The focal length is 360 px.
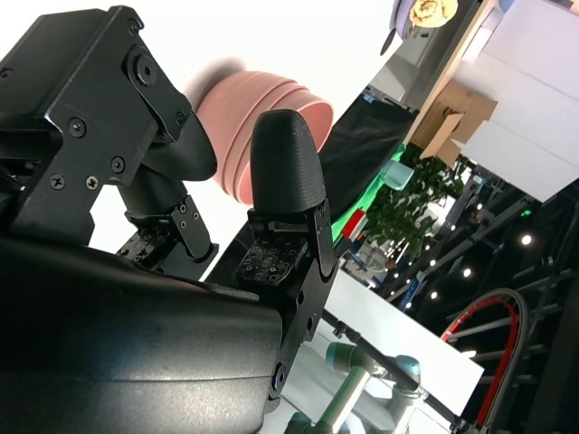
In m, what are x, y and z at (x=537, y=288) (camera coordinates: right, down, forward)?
(2.633, 0.745, 3.782)

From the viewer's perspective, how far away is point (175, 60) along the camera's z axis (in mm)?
245

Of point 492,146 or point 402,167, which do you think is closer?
point 402,167

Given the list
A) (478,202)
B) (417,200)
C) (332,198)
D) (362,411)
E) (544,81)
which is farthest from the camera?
(478,202)

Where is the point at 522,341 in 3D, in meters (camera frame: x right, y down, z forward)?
(2.276, 1.206, 3.486)

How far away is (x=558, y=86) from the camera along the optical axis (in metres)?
1.898

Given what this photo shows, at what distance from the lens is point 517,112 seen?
212.8 cm

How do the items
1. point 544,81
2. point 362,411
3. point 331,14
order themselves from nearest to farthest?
point 331,14 → point 544,81 → point 362,411

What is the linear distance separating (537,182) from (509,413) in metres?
2.301

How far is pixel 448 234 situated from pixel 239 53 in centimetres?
507.9

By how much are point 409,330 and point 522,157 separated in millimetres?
1384

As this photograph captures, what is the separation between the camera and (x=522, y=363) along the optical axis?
3.426 meters

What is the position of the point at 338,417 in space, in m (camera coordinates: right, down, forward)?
(0.193, 0.820, 1.467)

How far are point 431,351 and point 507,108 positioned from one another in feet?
4.967

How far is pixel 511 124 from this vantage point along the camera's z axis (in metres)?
2.200

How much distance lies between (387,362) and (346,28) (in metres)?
0.888

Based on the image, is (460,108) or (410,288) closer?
(460,108)

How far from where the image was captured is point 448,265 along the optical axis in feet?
16.180

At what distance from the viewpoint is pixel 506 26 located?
1.821 meters

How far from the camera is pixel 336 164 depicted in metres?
1.112

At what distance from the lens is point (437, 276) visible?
16.295 ft

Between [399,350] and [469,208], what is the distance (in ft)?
11.321
